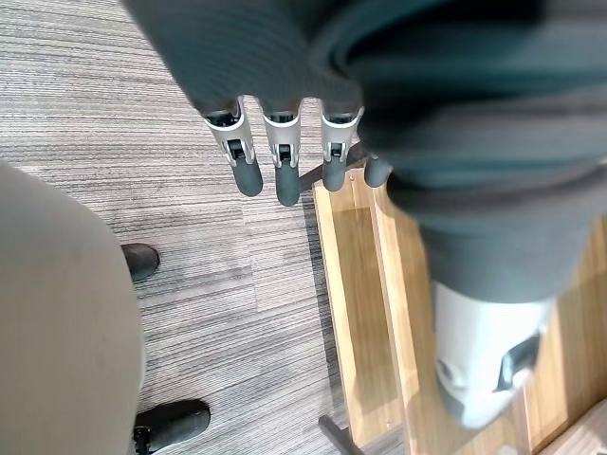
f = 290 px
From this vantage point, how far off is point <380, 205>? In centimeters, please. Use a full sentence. Point <380, 205> sits 40.6 cm from the camera.
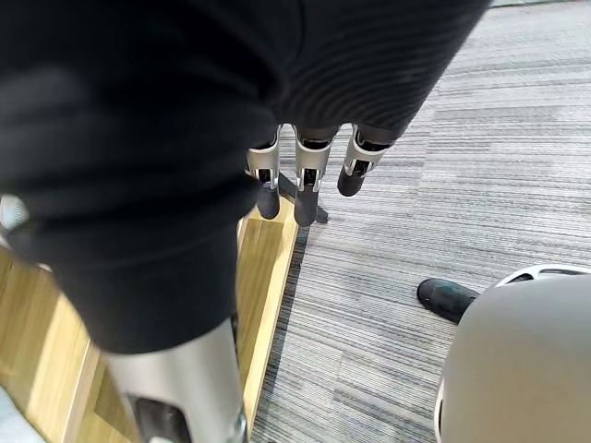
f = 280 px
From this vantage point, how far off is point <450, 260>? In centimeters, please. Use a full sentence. Point <450, 260> sits 51.8 cm from the camera.
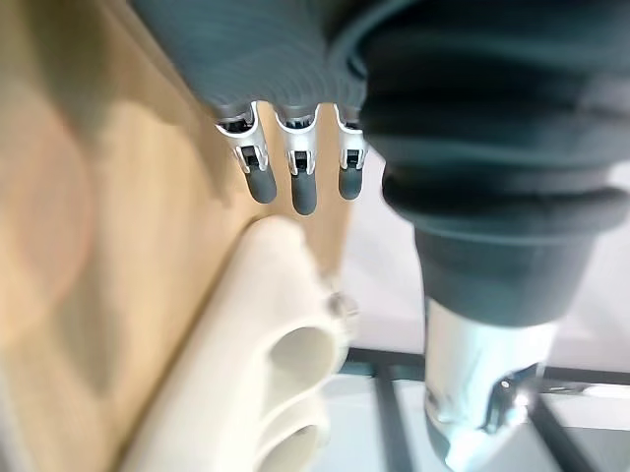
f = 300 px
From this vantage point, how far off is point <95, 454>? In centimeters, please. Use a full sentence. Point <95, 454> sits 6.6 cm from the camera.
